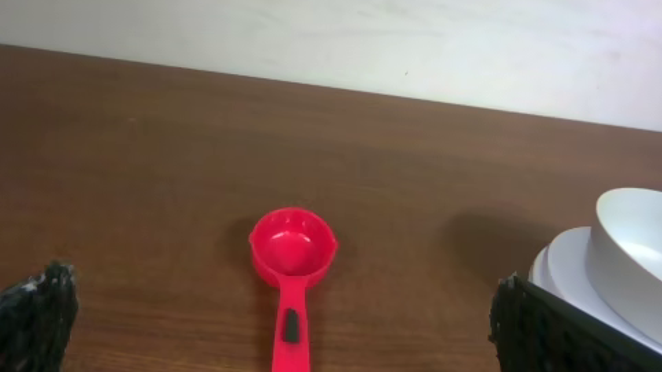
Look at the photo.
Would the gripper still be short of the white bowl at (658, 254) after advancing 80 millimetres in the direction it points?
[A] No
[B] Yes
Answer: B
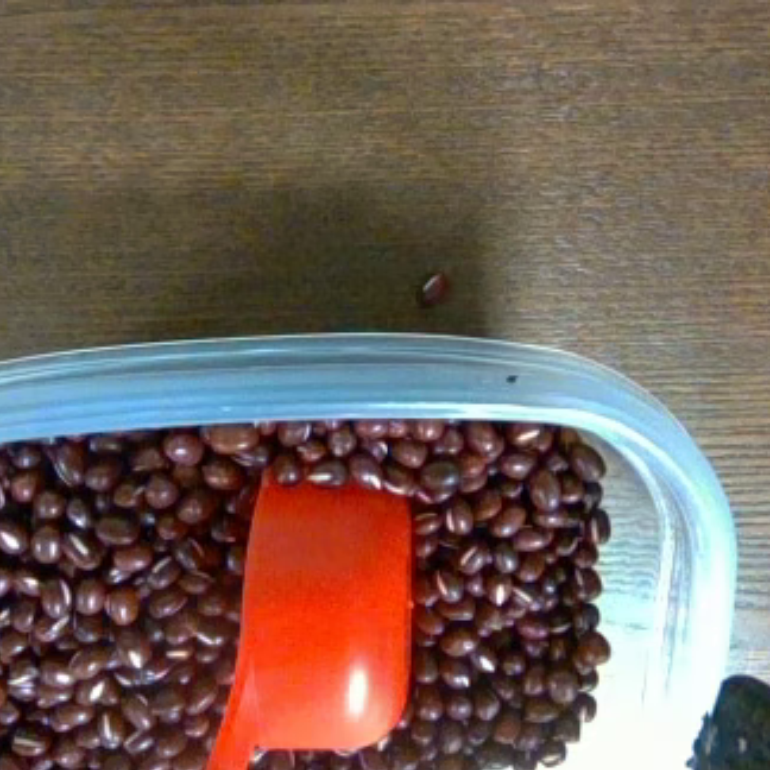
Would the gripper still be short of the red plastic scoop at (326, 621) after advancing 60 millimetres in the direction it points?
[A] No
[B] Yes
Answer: A
